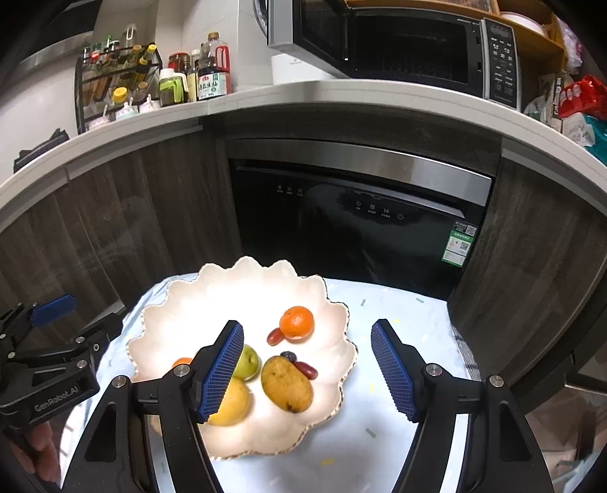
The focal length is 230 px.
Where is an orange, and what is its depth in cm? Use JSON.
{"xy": [296, 324], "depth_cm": 28.5}
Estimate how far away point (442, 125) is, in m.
0.265
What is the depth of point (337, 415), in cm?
22.9
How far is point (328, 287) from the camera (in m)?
0.400
